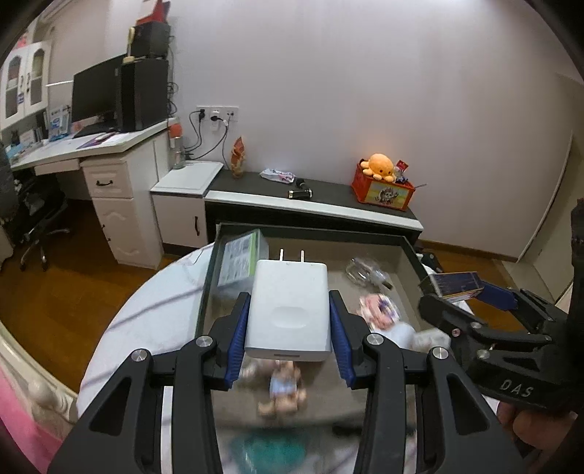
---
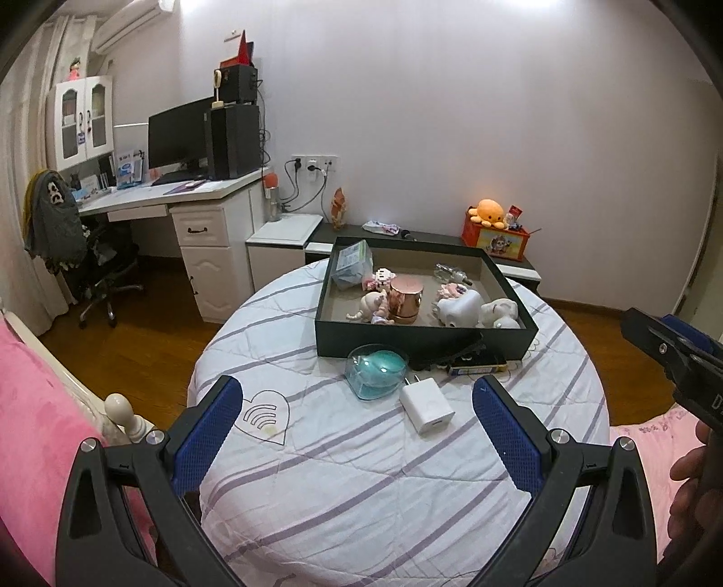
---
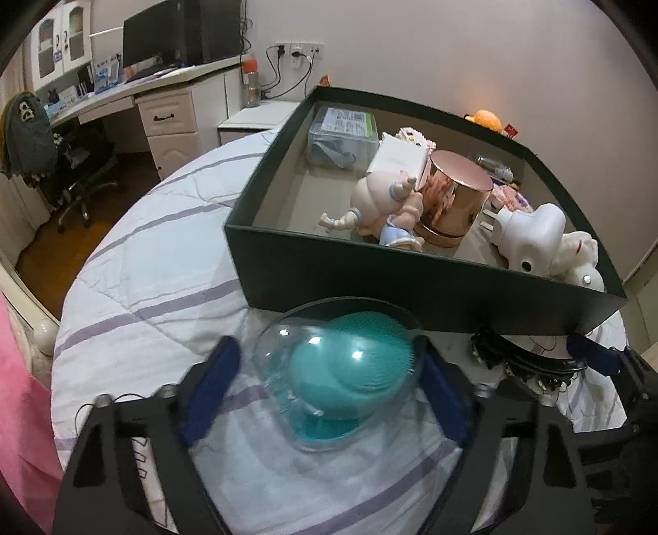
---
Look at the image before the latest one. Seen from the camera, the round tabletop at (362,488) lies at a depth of 198 mm.
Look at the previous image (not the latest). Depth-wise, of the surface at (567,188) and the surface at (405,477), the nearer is the surface at (405,477).
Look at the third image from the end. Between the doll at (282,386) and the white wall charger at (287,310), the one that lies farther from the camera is the doll.
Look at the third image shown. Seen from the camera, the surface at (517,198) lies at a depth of 177 mm.
